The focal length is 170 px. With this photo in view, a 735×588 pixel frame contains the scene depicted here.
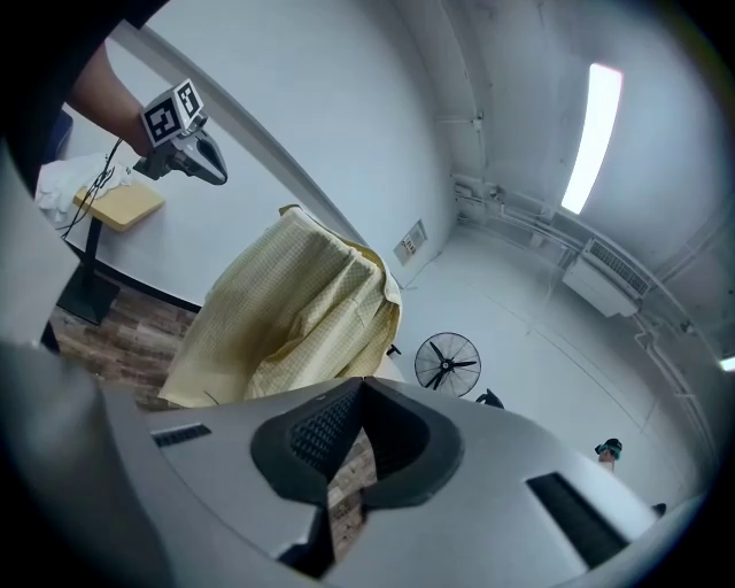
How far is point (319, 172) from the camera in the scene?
1150mm

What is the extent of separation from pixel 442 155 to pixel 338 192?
1.498 m

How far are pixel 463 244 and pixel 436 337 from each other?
1.694 meters

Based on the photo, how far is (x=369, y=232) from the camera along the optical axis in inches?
70.28

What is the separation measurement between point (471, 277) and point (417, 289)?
0.891 metres

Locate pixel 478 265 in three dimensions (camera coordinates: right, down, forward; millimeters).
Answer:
(1764, -428, 2503)

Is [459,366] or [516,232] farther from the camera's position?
[516,232]

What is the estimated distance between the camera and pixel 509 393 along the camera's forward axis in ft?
5.624

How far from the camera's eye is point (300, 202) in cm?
134.3

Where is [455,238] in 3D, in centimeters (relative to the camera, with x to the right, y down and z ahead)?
(155.3, -96.4, 283.7)

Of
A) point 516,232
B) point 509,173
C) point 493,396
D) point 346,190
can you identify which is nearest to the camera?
point 493,396

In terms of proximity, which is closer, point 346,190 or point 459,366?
point 346,190

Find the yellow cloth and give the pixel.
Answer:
(288, 311)

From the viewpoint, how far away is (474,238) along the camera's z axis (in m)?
2.659

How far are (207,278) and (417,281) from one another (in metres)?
2.798

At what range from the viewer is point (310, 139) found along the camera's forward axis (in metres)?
0.959

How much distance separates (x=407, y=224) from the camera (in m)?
2.065

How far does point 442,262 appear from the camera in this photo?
2.812 metres
